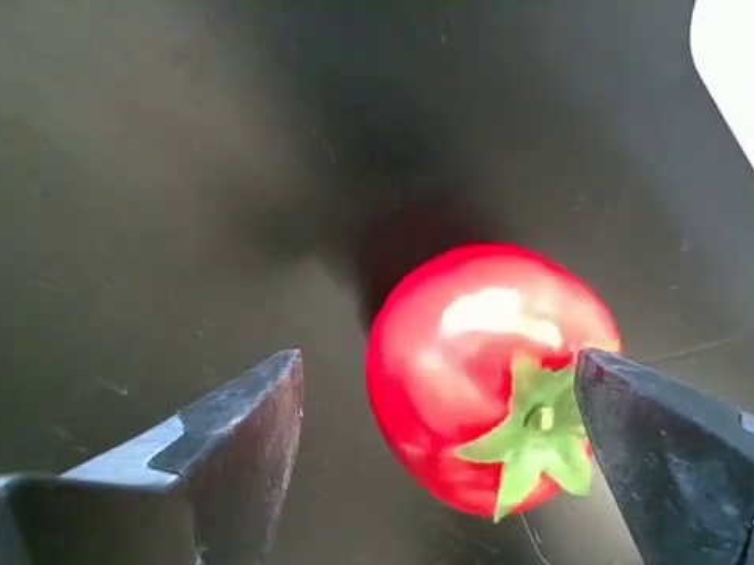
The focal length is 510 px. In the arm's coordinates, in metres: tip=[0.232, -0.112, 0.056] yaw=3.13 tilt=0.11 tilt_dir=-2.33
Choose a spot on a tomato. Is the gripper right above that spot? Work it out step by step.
Tomato: at (492, 377)
Where the gripper would land: (441, 349)
Offset right in the image ≈ 0.011 m
Offset up in the image ≈ -0.006 m
Image right, in the arm's axes = (cos(yaw), sin(yaw)) = (cos(3.13), sin(3.13)) = (-1.000, 0.012)
Image up, in the arm's axes = (-sin(yaw), cos(yaw)) = (-0.012, -1.000)
Move = offset right × image right + offset up × image up = 0.011 × (-1.000, 0.012) + (-0.006) × (-0.012, -1.000) = (-0.011, 0.006) m
Target = tip + move = (0.232, -0.112) + (-0.011, 0.006) = (0.221, -0.106) m
Distance to move = √((-0.011)² + 0.006²) = 0.013 m
Lined up (within 0.02 m)? 0.013 < 0.02, so yes
